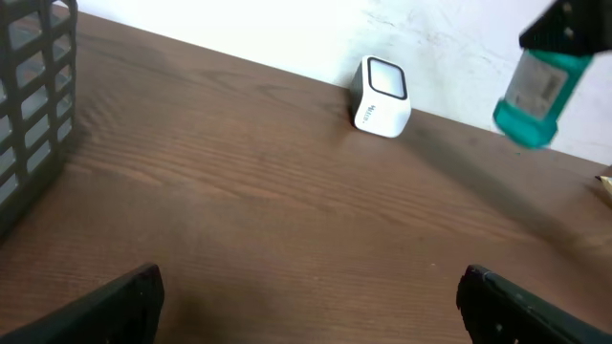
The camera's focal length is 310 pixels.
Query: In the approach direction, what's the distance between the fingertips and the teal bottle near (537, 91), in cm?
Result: 26.1cm
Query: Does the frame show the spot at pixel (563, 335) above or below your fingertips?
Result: below
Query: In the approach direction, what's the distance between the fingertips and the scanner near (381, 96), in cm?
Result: 41.5cm
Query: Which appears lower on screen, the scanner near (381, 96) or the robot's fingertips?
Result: the robot's fingertips
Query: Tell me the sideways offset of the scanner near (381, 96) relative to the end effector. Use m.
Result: right by 0.113m
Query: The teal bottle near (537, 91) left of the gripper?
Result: no
